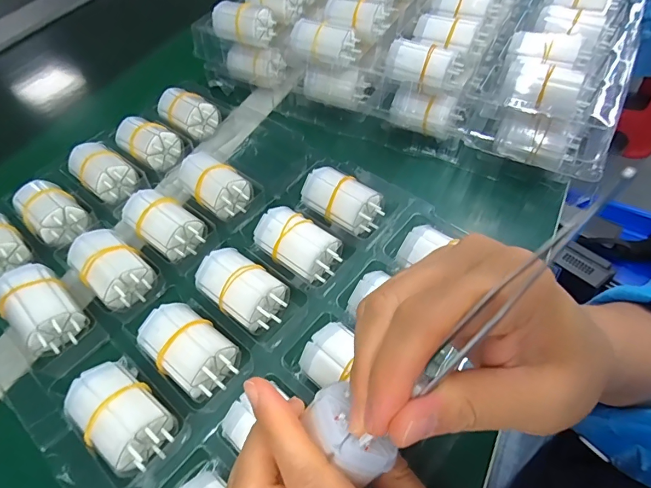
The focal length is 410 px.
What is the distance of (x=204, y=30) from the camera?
424mm

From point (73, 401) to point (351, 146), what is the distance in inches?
12.05

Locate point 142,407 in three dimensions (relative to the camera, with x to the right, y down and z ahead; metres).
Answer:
(-0.103, 0.092, 0.232)

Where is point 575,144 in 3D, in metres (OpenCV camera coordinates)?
(0.203, -0.081, 0.333)

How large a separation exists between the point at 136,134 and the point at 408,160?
0.830 ft

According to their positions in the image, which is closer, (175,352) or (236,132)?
(175,352)

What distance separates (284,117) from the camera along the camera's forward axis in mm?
421

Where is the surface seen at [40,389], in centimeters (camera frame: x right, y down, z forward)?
(-17.2, 8.8, 24.8)

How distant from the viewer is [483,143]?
33.6 centimetres

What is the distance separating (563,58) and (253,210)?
28.4cm

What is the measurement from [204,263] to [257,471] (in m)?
0.163

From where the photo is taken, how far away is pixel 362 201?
1.007 feet

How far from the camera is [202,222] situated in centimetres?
32.4

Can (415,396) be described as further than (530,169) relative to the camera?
No

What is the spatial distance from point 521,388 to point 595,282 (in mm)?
475

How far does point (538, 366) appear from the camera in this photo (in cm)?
14.6

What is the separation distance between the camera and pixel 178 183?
34.9 cm

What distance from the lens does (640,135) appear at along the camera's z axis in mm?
1276

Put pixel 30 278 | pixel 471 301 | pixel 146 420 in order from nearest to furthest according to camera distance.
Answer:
1. pixel 471 301
2. pixel 146 420
3. pixel 30 278

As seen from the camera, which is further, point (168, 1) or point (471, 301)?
point (168, 1)

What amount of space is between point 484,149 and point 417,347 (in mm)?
260

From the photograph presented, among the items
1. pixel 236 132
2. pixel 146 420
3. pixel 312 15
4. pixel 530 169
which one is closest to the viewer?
pixel 146 420

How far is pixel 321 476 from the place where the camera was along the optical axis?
5.70 inches
